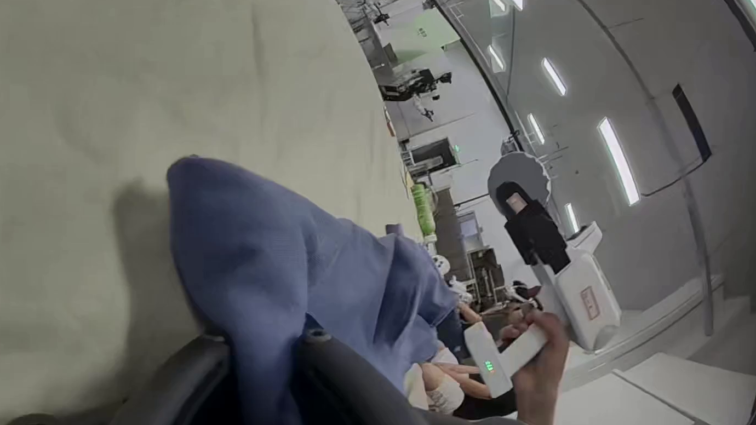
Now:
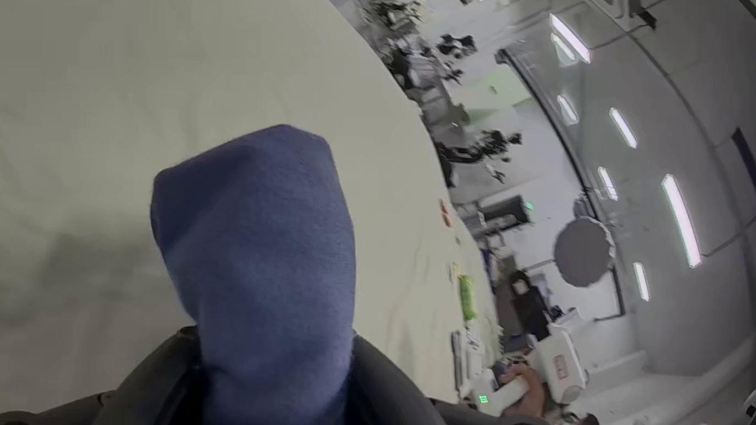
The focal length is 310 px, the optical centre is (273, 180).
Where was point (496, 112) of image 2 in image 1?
[424, 53]
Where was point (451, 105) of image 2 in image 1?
[379, 46]
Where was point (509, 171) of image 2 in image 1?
[438, 109]
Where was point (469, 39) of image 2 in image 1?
out of view
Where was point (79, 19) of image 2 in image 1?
out of view
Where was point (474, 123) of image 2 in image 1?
[402, 63]
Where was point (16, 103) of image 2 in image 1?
out of view
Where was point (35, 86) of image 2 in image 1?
out of view
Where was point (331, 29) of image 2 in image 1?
out of view
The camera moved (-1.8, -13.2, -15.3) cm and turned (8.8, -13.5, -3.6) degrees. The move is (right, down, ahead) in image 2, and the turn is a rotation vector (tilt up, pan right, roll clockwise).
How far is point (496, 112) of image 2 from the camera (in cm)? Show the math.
In image 1: (424, 53)
Lens distortion: too large to triangulate
Depth by eye ≈ 446.4 cm
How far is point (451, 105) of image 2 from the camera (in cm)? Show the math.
In image 1: (379, 46)
Lens distortion: too large to triangulate
Depth by eye ≈ 476.5 cm
